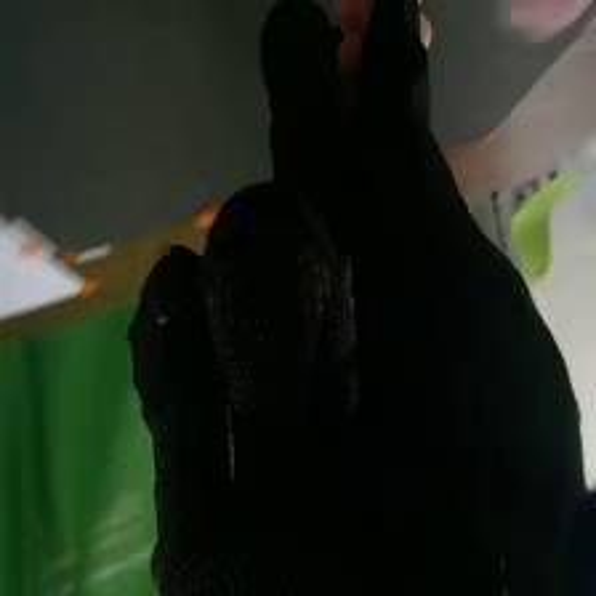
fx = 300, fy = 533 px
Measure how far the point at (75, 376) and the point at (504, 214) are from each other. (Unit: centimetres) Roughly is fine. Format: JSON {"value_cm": 293}
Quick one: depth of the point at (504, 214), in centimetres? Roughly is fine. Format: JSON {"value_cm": 248}
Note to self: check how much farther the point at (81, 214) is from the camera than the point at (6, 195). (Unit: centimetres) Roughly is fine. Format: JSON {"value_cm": 3}
